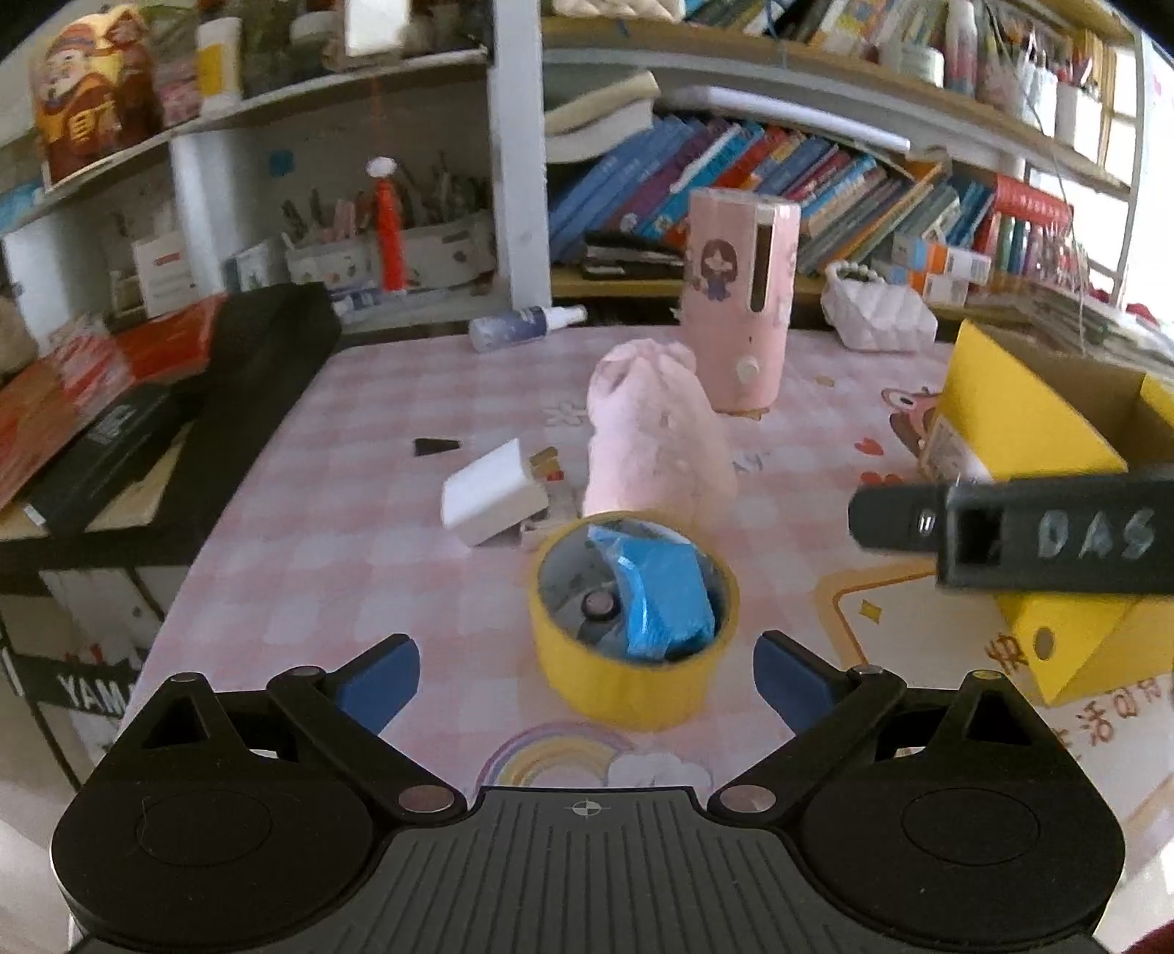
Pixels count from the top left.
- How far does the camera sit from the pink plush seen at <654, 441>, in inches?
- About 9.9in from the camera.
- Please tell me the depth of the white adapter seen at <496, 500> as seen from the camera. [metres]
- Close to 0.279m.
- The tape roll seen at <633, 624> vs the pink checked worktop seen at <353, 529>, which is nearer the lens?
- The tape roll sits closer.
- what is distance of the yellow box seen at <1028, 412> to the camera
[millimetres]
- Around 233mm.
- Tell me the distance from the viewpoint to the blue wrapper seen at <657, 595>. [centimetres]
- Approximately 19.0cm.
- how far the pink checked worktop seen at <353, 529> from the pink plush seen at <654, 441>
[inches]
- Somewhere around 7.3in.
